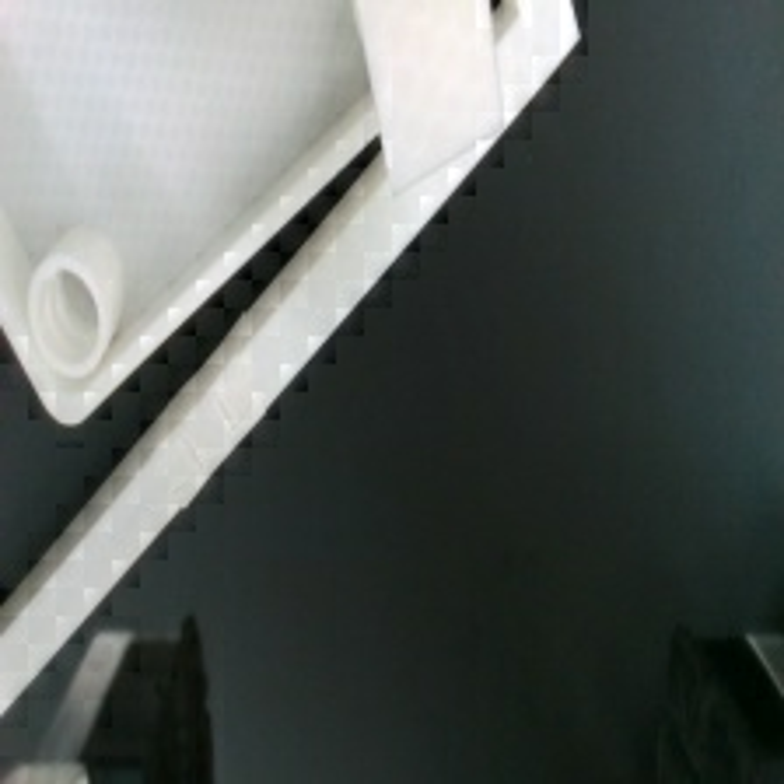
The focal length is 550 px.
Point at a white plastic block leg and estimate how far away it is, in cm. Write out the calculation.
Position in the image: (435, 71)
Edge pixels: (376, 95), (496, 71)
Size in the image = √((496 − 376)² + (95 − 71)²) = 122 px
Physical size ≈ 3.0 cm
Distance = focal length × physical size / size in the image = 550 × 3.0 / 122 = 13.5 cm
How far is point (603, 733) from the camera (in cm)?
38.9
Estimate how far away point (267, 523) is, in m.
0.317
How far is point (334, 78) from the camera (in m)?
0.258
